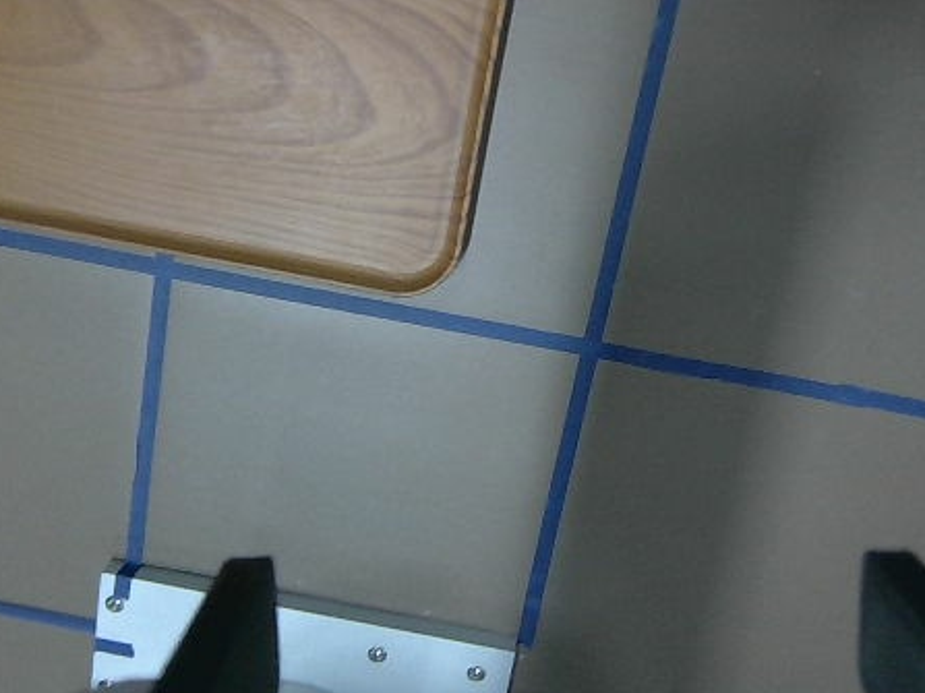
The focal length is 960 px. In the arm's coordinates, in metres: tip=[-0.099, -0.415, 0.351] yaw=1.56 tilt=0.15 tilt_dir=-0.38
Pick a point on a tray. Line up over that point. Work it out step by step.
Tray: pixel (203, 38)
Where the gripper would land: (547, 178)
Offset right in the picture ≈ -0.178 m
Offset up in the picture ≈ 0.074 m
Picture right, in the arm's axes = (cos(yaw), sin(yaw)) = (cos(1.56), sin(1.56)) = (0.011, 1.000)
Picture up, in the arm's axes = (-sin(yaw), cos(yaw)) = (-1.000, 0.011)
Move = offset right · picture right + offset up · picture up = -0.178 · (0.011, 1.000) + 0.074 · (-1.000, 0.011) = (-0.076, -0.177) m
Target = tip + move = (-0.099, -0.415) + (-0.076, -0.177) = (-0.175, -0.592) m
Length of the move = √((-0.076)² + (-0.177)²) = 0.193 m
Already lined up (within 0.02 m)? 0.193 ≥ 0.02, so no
